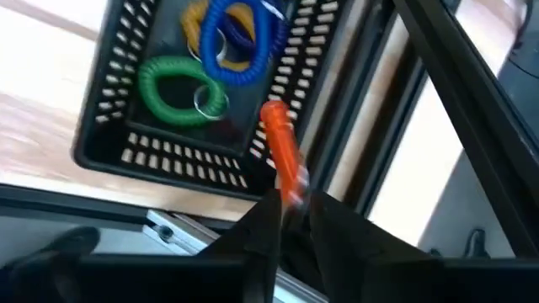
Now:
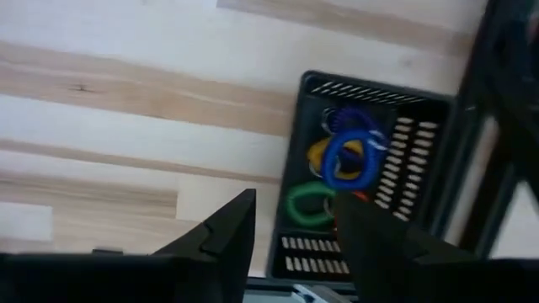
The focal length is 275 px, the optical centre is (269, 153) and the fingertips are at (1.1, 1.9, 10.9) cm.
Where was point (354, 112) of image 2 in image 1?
out of view
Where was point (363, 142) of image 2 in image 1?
[254, 6]
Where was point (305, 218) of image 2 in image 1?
[169, 111]
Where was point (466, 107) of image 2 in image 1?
[373, 5]
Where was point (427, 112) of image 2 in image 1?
out of view
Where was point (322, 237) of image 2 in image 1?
[191, 146]
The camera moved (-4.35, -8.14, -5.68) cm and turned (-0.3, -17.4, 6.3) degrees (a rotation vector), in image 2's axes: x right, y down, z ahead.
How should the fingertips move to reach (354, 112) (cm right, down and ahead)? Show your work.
In image 1: out of view, so can't triangulate
Depth ≈ 22.6 cm
Right of the camera = (x - centre x) · depth / focal length = (354 - 269) · 22.6 / 275 = 7.0 cm
Down from the camera = (y - centre y) · depth / focal length = (112 - 153) · 22.6 / 275 = -3.4 cm
Offset = (right, down, depth) - fingertips = (7.0, -3.4, 22.6) - (1.1, 1.9, 10.9) = (5.9, -5.3, 11.7) cm
Would the fingertips close on that exact spot? no
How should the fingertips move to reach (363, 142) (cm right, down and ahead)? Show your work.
In image 1: (254, 6)
Lens distortion: small
Without the rotation = (254, 6) rotated by (0.3, 17.4, -6.3) degrees = (322, -1)
Parallax in y = -1 - 142 = -143 px
Pixels from centre = -1 - 153 = -154 px
Depth = (focal length · move down - pixels from centre · move ahead) / parallax = (275 · (-8.14) - (-154) · (-5.68)) / (-143) = (-2238.5 - 874.72) / (-143) = -3113.22 / (-143) = 21.8 cm
Right of the camera = (x - centre x) · depth / focal length = (363 - 269) · 21.8 / 275 = 7.5 cm
Down from the camera = (y - centre y) · depth / focal length = (142 - 153) · 21.8 / 275 = -0.9 cm
Offset = (right, down, depth) - fingertips = (7.5, -0.9, 21.8) - (1.1, 1.9, 10.9) = (6.4, -2.8, 10.9) cm
Would the fingertips close on that exact spot? no
